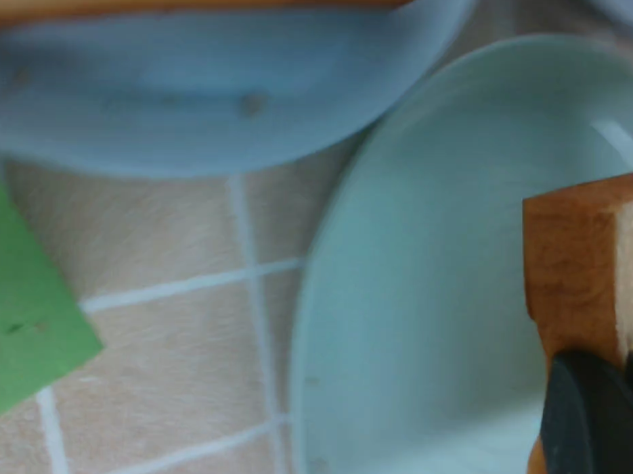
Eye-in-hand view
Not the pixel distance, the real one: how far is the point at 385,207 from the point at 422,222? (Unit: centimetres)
1.4
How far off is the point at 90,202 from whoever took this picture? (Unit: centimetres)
13.5
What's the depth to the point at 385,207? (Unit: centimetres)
16.8
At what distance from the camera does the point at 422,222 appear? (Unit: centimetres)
17.5
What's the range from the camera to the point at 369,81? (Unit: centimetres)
15.3
